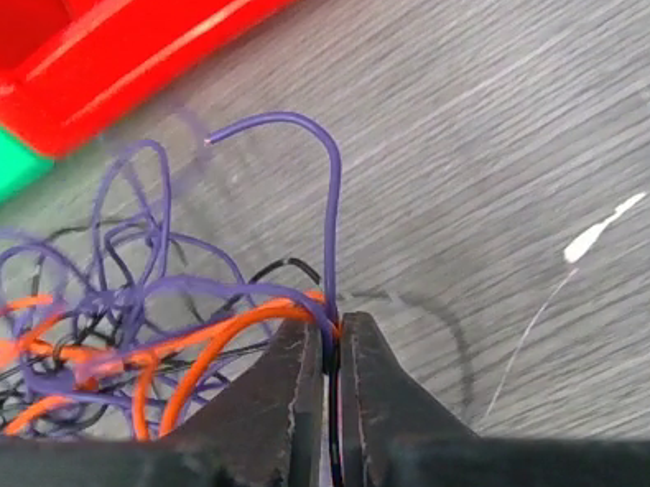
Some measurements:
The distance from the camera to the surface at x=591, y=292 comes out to 18.8 cm.
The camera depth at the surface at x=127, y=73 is 21.1 cm.
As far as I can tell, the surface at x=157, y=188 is 24.6 cm from the camera.
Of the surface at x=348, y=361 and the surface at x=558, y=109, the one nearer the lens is the surface at x=348, y=361.
